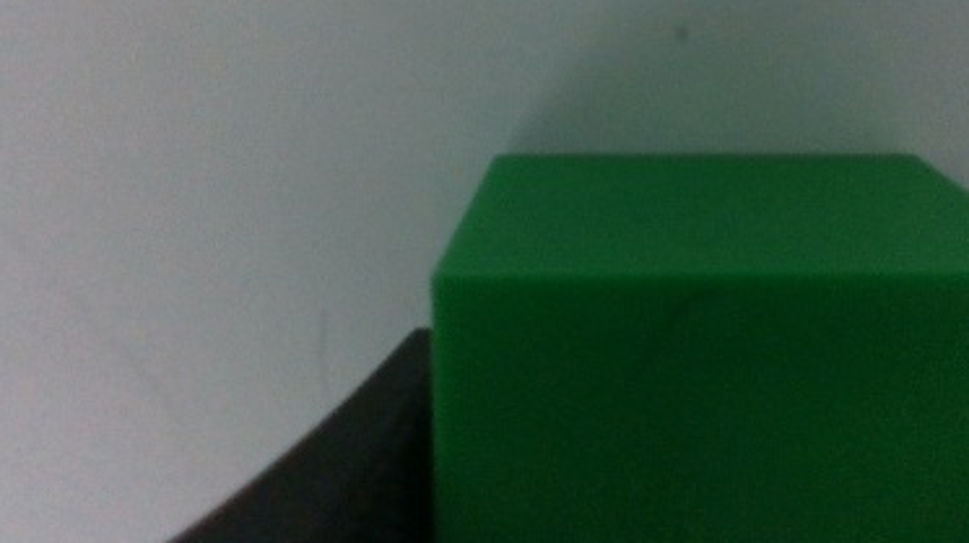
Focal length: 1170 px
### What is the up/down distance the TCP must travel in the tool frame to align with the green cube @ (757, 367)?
Up: 1.8 centimetres.

